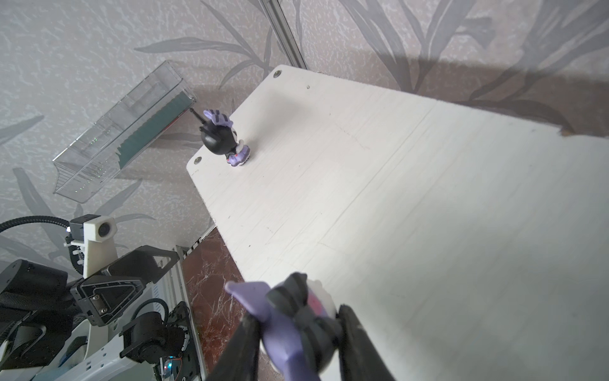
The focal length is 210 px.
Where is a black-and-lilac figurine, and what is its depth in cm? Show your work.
Location: (219, 134)
Endpoints: (204, 144), (232, 126)
Size in pixels = √((232 − 204)² + (144 − 126)²) = 33 px
Actual size ≈ 3.3 cm
Distance from the camera = focal length × actual size / size in pixels = 210 × 3.3 / 33 = 21.0 cm
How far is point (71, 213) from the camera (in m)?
0.586
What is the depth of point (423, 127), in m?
0.160
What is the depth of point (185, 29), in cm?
52.7
